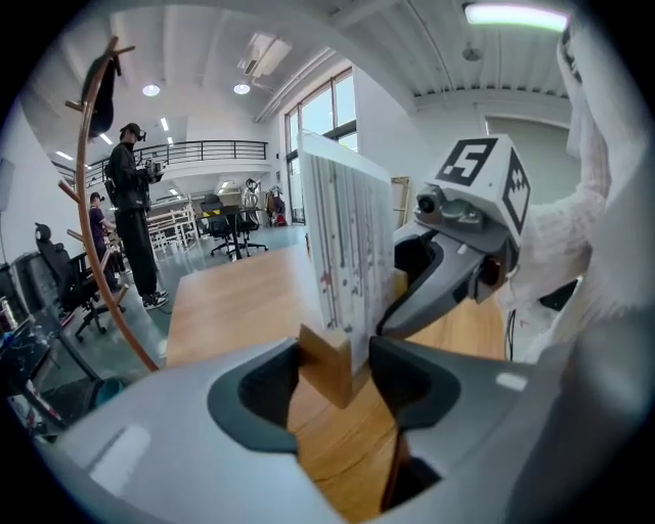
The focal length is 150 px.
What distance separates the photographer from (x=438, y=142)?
174.3cm

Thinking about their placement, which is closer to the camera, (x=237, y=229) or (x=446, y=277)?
(x=446, y=277)

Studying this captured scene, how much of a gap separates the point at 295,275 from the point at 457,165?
0.521 m

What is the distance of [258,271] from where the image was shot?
0.591 meters

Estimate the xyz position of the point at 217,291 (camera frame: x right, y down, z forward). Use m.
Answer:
(-0.382, 0.100, 0.451)

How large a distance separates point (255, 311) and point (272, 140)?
6420mm

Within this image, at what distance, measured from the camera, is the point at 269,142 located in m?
4.662

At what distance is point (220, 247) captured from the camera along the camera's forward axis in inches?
106.35

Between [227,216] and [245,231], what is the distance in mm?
777

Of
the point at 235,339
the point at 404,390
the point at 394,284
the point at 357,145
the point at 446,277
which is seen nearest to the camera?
the point at 404,390

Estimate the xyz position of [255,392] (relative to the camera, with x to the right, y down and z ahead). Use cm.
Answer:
(-3.1, 5.4, 4.8)

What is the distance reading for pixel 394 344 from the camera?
7.1 centimetres

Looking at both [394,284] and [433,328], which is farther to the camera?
[433,328]

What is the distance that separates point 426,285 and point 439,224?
0.070 m

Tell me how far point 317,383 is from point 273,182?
6.188 m

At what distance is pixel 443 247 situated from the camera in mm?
113

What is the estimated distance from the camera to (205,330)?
0.937ft

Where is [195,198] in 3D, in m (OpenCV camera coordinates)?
(-4.604, -2.185, 4.084)

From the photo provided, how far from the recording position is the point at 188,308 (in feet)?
1.161

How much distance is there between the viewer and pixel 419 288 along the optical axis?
104 millimetres

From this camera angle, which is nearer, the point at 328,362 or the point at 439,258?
the point at 328,362

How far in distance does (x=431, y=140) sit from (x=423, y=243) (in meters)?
2.935

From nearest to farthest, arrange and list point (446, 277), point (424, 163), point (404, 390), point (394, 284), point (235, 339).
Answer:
point (404, 390) < point (446, 277) < point (394, 284) < point (235, 339) < point (424, 163)
